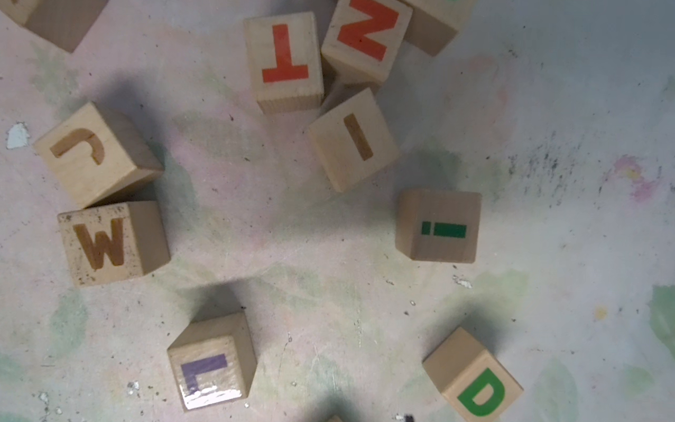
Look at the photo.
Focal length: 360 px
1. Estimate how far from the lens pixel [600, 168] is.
19.6cm
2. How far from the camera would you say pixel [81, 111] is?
14.2cm
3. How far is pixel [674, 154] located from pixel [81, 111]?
28.8cm
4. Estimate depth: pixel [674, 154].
20.0cm
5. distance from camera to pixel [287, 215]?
18.1cm
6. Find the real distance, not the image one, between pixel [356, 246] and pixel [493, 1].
13.0cm
